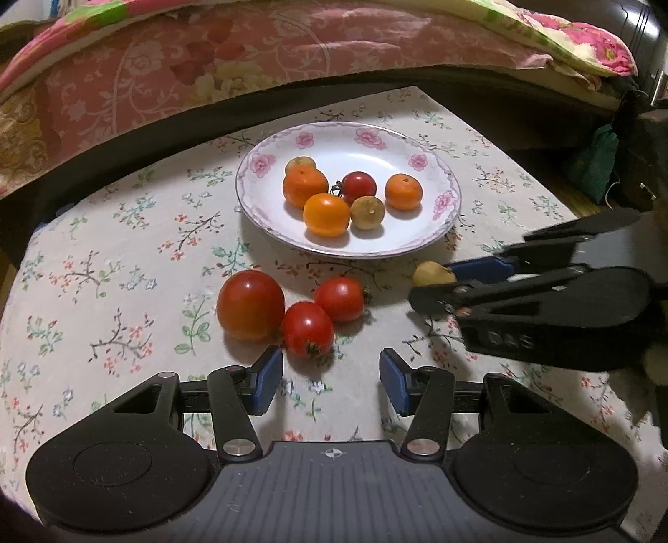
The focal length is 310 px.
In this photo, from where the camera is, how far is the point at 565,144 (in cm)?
72.4

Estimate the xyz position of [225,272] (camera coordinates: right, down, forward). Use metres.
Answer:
(-0.079, -0.008, 0.219)

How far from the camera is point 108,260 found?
0.21m

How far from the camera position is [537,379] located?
7.11 inches

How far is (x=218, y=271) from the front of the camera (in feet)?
0.72

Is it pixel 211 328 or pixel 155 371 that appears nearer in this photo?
pixel 155 371

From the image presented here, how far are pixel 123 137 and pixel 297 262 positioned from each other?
0.25 metres

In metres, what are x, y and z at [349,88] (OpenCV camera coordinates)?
(0.020, -0.245, 0.339)

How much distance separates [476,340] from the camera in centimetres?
12.3

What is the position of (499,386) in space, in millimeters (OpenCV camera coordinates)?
(52, 32, 84)

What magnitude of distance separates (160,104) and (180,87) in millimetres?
28

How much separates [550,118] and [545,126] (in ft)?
0.11

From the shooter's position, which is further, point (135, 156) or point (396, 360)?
point (135, 156)

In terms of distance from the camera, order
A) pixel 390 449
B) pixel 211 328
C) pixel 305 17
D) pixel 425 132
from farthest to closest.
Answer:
pixel 425 132 > pixel 305 17 > pixel 211 328 > pixel 390 449

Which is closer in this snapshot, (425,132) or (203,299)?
(203,299)

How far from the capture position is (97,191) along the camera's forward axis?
0.840 ft

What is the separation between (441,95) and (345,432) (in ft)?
1.58

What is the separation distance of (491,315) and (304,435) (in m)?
0.12

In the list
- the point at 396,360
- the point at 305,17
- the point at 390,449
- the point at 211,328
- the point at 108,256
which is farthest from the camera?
the point at 305,17

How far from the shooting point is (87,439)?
0.05 meters

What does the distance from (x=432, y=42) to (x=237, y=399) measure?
48.1 centimetres

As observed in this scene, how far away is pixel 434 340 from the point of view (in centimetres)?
19.7

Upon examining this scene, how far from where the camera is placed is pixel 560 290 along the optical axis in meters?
0.10
